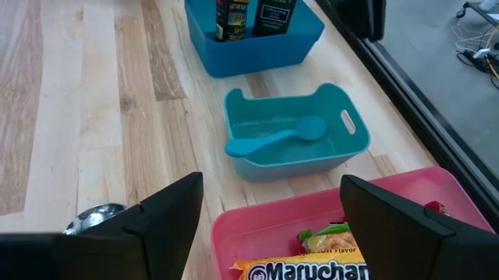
Which side of the fingers is the light-blue plastic utensil on, and how far over? Right by 6.7 cm.
To line the hand up with the snack bag near (337, 264), how far left or right, and how far up or down? Right by 5.4 cm, down by 9.7 cm.
In gripper-forward terms, how far away is the light-blue plastic utensil from the tips? 22.2 cm.
